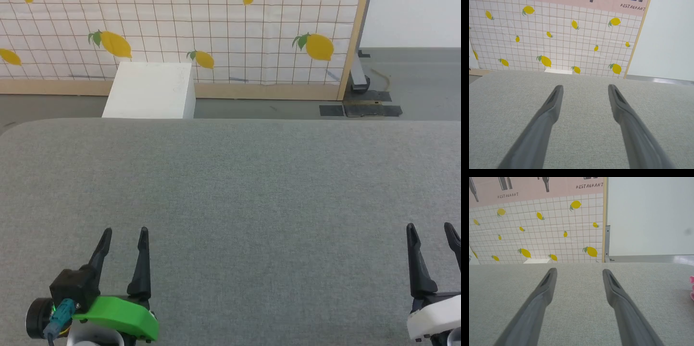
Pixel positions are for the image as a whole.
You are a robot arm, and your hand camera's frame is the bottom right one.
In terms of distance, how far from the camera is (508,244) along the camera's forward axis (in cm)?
99.6

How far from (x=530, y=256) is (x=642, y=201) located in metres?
1.030

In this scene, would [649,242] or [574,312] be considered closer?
[574,312]

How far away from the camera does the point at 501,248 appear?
1.023 metres

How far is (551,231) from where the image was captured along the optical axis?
903 mm

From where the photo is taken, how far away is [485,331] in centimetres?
20.6

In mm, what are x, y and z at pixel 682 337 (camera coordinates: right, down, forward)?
(162, 121, 183)

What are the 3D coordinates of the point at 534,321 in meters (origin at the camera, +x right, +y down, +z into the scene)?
(-0.025, 0.032, 0.061)

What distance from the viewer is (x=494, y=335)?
0.200m

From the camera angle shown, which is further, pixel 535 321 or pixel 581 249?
pixel 581 249

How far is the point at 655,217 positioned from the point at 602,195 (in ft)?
1.629

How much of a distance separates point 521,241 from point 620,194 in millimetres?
883

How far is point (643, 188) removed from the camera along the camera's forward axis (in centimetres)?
86.0

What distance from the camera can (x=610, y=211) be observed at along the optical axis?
0.954 metres

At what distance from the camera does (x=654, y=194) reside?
86.9cm

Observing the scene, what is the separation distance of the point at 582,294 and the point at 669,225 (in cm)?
104.5

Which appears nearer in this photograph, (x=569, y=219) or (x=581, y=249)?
(x=569, y=219)

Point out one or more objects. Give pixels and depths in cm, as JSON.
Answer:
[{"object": "poster", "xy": [519, 188], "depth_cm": 78.2}]
